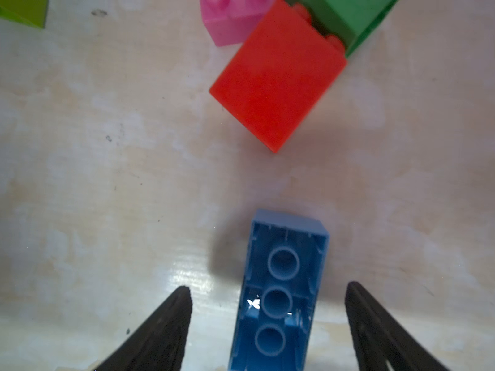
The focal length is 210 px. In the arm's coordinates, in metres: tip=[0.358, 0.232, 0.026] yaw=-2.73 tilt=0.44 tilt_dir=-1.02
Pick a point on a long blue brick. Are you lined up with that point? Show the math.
Long blue brick: at (284, 267)
Where the gripper would land: (269, 296)
Gap right in the picture ≈ 0.006 m
Gap up in the picture ≈ 0.015 m
Picture right, in the arm's axes = (cos(yaw), sin(yaw)) = (cos(-2.73), sin(-2.73)) = (-0.916, -0.400)
Picture up, in the arm's axes = (-sin(yaw), cos(yaw)) = (0.400, -0.916)
Move = gap right * picture right + gap up * picture up = 0.006 * (-0.916, -0.400) + 0.015 * (0.400, -0.916) = (0.001, -0.016) m
Target = tip + move = (0.358, 0.232) + (0.001, -0.016) = (0.359, 0.216) m
Distance to move = sqrt(0.001^2 + (-0.016)^2) = 0.016 m
Lined up (within 0.02 m)? 0.016 < 0.02, so yes
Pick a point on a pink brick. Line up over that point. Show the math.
Pink brick: at (233, 22)
Where the gripper would land: (269, 296)
Gap right in the picture ≈ -0.016 m
Gap up in the picture ≈ 0.111 m
Picture right, in the arm's axes = (cos(yaw), sin(yaw)) = (cos(-2.73), sin(-2.73)) = (-0.916, -0.400)
Picture up, in the arm's axes = (-sin(yaw), cos(yaw)) = (0.400, -0.916)
Move = gap right * picture right + gap up * picture up = -0.016 * (-0.916, -0.400) + 0.111 * (0.400, -0.916) = (0.059, -0.095) m
Target = tip + move = (0.358, 0.232) + (0.059, -0.095) = (0.417, 0.137) m
Distance to move = sqrt(0.059^2 + (-0.095)^2) = 0.112 m
Lined up before moving (within 0.02 m)? 0.112 >= 0.02, so no
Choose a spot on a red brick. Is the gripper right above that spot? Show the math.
Red brick: at (278, 80)
Where the gripper would land: (269, 296)
Gap right in the picture ≈ 0.003 m
Gap up in the picture ≈ 0.083 m
Picture right, in the arm's axes = (cos(yaw), sin(yaw)) = (cos(-2.73), sin(-2.73)) = (-0.916, -0.400)
Picture up, in the arm's axes = (-sin(yaw), cos(yaw)) = (0.400, -0.916)
Move = gap right * picture right + gap up * picture up = 0.003 * (-0.916, -0.400) + 0.083 * (0.400, -0.916) = (0.030, -0.077) m
Target = tip + move = (0.358, 0.232) + (0.030, -0.077) = (0.388, 0.155) m
Distance to move = sqrt(0.030^2 + (-0.077)^2) = 0.083 m
Lined up (within 0.02 m)? 0.083 >= 0.02, so no
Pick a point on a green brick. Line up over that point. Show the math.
Green brick: at (351, 19)
Where the gripper would land: (269, 296)
Gap right in the picture ≈ 0.028 m
Gap up in the picture ≈ 0.102 m
Picture right, in the arm's axes = (cos(yaw), sin(yaw)) = (cos(-2.73), sin(-2.73)) = (-0.916, -0.400)
Picture up, in the arm's axes = (-sin(yaw), cos(yaw)) = (0.400, -0.916)
Move = gap right * picture right + gap up * picture up = 0.028 * (-0.916, -0.400) + 0.102 * (0.400, -0.916) = (0.015, -0.105) m
Target = tip + move = (0.358, 0.232) + (0.015, -0.105) = (0.373, 0.127) m
Distance to move = sqrt(0.015^2 + (-0.105)^2) = 0.106 m
Lined up before moving (within 0.02 m)? 0.106 >= 0.02, so no
